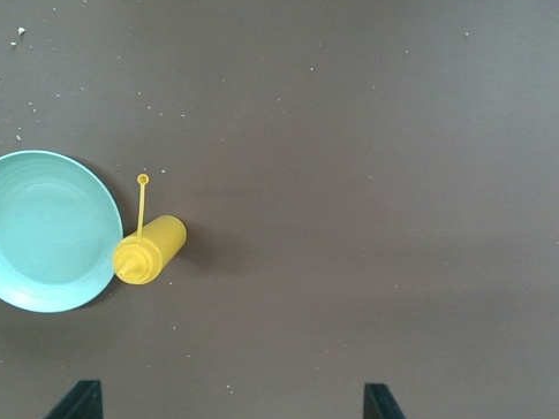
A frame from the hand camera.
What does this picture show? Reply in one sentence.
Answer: A yellow squeeze bottle lies beside a turquoise plate on a brownish-grey surface.
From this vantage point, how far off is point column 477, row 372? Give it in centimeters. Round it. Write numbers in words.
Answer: fifty-nine centimetres
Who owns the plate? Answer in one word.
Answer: Unknown
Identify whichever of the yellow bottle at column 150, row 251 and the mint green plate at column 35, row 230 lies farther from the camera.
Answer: the mint green plate
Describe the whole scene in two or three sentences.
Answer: A plain brownish-grey surface scattered with small white specks fills the view. On the left, a turquoise plate is partly cut off by the edge, with a yellow squeeze bottle lying next to it. Two dark gripper fingers poke in at the bottom.
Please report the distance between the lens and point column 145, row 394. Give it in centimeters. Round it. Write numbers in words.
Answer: fifty-eight centimetres
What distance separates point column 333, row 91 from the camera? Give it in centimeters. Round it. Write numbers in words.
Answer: fifty-four centimetres
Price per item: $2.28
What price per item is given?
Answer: The price given is $2.28 per item.
